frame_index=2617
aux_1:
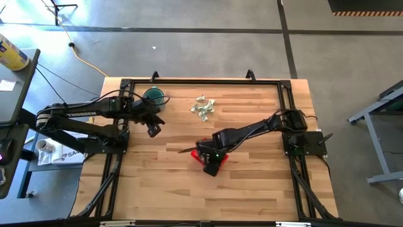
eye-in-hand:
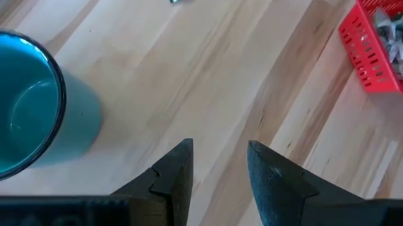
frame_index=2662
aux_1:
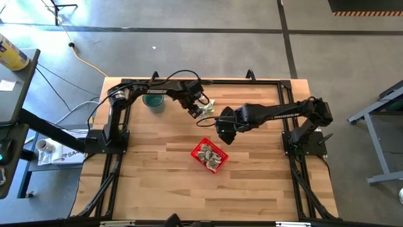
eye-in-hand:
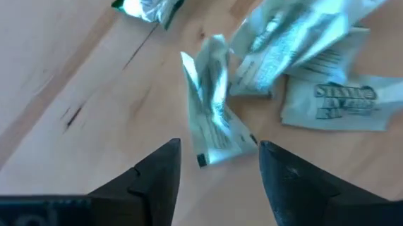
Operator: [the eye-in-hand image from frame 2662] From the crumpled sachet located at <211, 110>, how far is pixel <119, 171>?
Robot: It comes to 5.6 cm.
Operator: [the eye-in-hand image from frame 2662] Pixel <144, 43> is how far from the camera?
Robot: I'd say 10.8 cm.
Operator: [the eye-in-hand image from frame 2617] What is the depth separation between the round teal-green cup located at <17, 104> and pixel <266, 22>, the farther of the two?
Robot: 4.6 cm.
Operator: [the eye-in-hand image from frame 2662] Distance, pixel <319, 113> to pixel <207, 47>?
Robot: About 6.7 cm.
